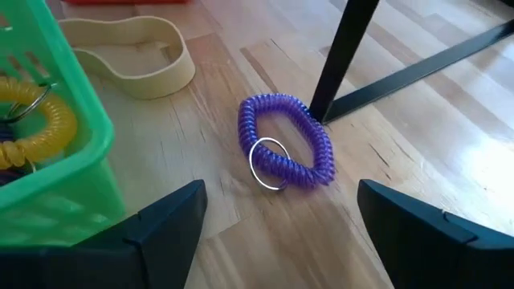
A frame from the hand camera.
hand move to the green basket seen at (55, 173) - 5 centimeters to the left, 3 centimeters up and 5 centimeters back
